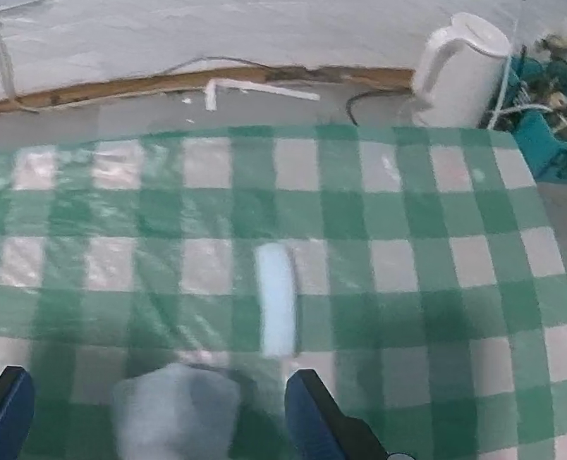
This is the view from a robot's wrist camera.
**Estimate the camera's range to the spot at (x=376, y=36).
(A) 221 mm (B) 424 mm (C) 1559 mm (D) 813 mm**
(D) 813 mm

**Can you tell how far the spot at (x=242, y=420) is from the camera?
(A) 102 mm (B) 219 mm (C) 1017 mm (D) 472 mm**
(B) 219 mm

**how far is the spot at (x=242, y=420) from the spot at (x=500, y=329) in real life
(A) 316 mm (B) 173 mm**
(B) 173 mm

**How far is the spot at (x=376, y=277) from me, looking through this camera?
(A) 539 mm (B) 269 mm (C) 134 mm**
(B) 269 mm

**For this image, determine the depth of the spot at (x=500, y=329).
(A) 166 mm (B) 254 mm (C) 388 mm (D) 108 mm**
(B) 254 mm

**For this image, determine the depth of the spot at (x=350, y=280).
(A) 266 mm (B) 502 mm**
(A) 266 mm

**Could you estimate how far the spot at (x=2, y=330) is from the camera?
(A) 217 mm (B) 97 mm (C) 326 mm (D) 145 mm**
(A) 217 mm

